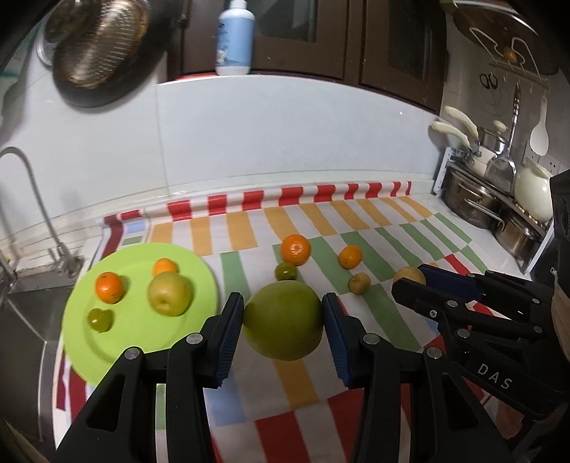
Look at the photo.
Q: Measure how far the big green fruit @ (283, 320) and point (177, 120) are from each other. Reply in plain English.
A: The segment joining the big green fruit @ (283, 320) and point (177, 120) has a length of 13.5 inches.
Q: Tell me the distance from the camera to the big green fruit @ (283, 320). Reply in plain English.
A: The big green fruit @ (283, 320) sits 4.1 inches from the camera.
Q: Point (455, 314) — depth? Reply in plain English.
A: The range from the camera to point (455, 314) is 3.2 inches.
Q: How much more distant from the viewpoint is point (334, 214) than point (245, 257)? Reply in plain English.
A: Along the optical axis, point (334, 214) is offset behind point (245, 257) by 4.2 inches.
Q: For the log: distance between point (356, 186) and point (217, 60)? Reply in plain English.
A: The straight-line distance between point (356, 186) and point (217, 60) is 14.9 inches.
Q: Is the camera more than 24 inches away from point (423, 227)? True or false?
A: false
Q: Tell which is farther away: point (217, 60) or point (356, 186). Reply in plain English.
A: In terms of distance to the camera, between point (217, 60) and point (356, 186) the larger belongs to point (356, 186).
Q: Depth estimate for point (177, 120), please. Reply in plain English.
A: Seen from the camera, point (177, 120) lies at a depth of 11.2 inches.
